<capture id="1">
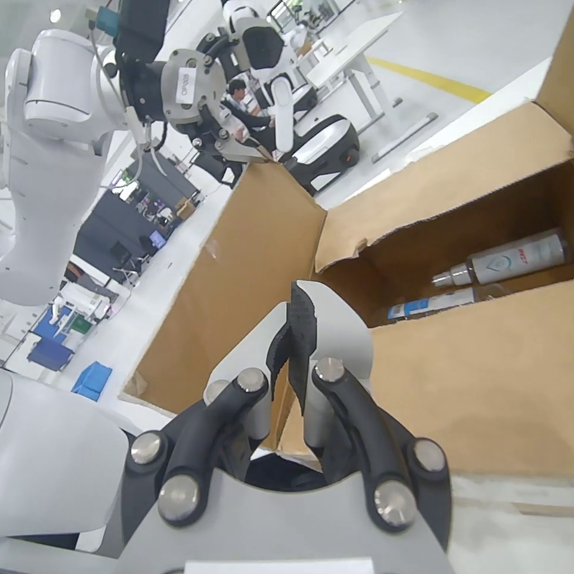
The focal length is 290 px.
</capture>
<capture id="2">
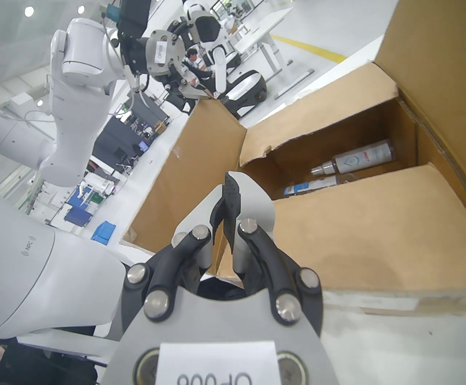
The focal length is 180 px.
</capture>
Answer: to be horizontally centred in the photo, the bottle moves left.
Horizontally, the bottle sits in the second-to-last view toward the right.
